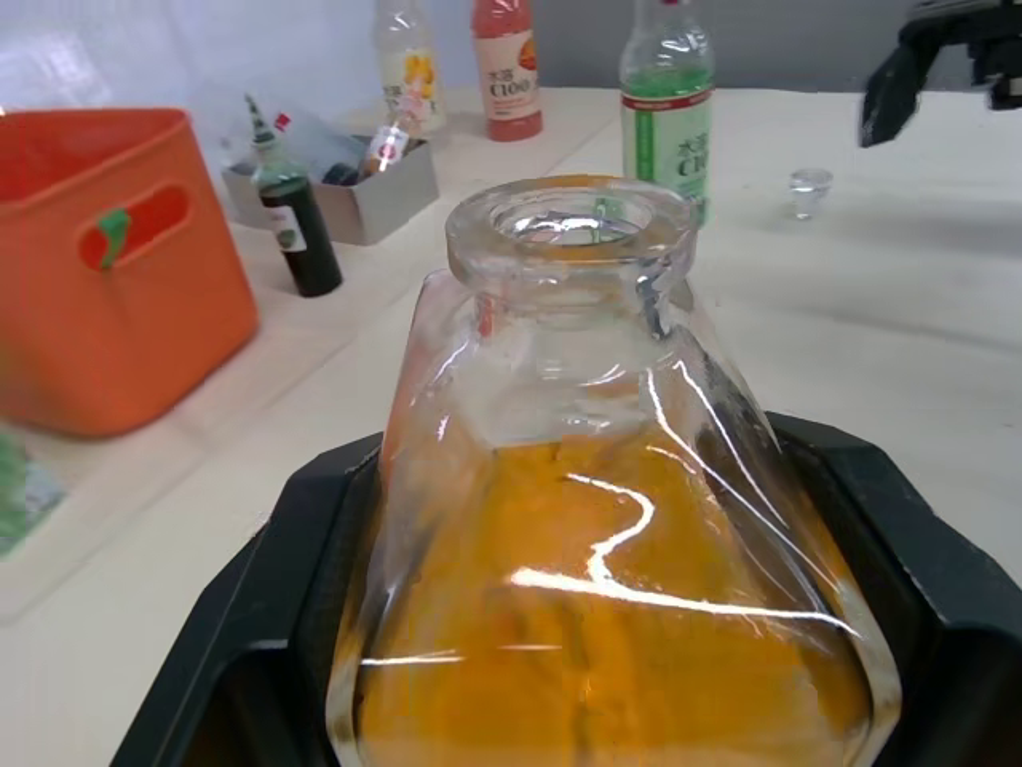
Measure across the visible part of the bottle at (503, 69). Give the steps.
True size: about 5.9 cm
Edges: (479, 72), (535, 66)
Size in the image = sqrt((535 - 479)^2 + (72 - 66)^2) = 56 px
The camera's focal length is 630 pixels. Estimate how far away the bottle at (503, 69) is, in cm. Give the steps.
Distance from the camera = focal length * true size / size in the image = 630 * 5.9 / 56 = 66.4 cm
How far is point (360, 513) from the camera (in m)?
0.071
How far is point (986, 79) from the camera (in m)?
0.301
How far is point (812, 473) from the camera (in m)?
0.073
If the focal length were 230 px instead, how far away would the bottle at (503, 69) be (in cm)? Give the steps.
Distance from the camera = focal length * true size / size in the image = 230 * 5.9 / 56 = 24.2 cm
